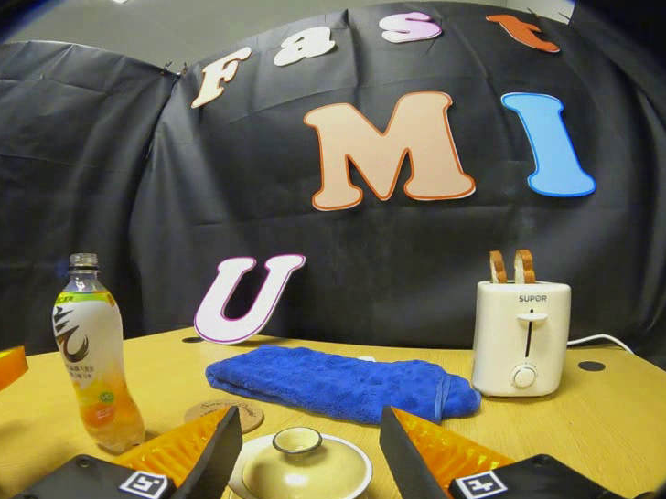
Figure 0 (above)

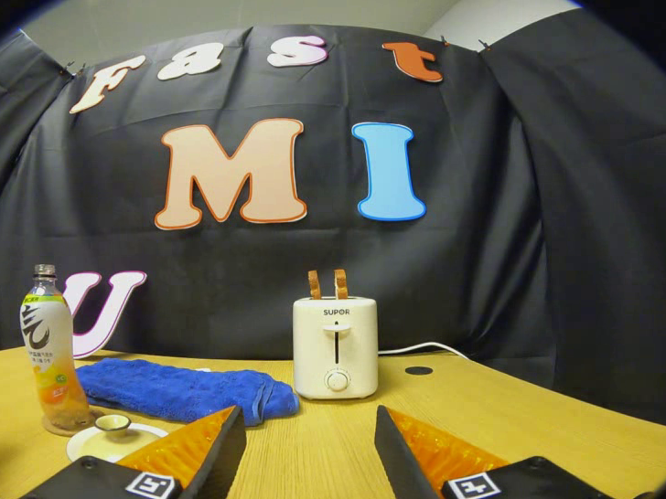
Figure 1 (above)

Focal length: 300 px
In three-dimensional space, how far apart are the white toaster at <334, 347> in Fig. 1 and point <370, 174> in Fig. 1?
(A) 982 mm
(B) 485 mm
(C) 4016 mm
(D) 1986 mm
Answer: B
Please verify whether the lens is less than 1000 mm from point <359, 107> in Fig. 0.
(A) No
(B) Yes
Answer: B
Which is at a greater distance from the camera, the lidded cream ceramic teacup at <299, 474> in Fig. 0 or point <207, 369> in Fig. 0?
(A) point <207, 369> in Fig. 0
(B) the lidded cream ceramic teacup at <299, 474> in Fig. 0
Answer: A
